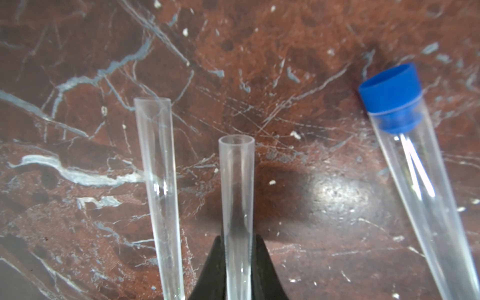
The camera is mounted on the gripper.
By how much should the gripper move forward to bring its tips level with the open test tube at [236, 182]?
10 millimetres.
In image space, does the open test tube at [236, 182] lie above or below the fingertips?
Above.
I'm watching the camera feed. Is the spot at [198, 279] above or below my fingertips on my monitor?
Below.
